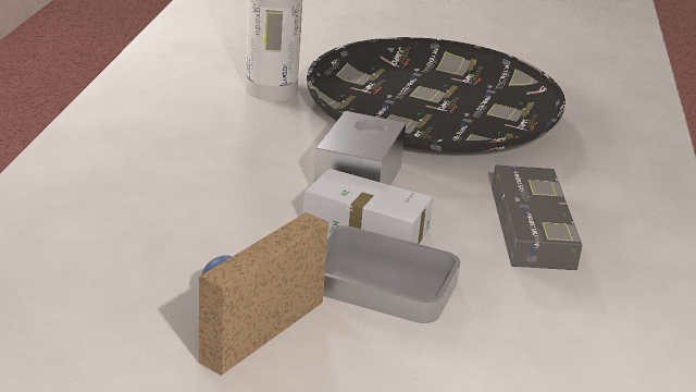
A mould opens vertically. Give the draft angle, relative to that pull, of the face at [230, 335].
0 degrees
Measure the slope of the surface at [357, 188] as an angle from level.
0 degrees
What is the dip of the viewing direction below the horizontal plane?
29 degrees
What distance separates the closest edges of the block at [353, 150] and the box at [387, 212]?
0.006 meters
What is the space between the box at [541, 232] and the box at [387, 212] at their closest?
0.056 meters
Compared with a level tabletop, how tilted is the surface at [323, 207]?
90 degrees
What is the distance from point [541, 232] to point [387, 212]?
0.112 meters
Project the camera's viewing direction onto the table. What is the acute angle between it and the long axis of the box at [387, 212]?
68 degrees
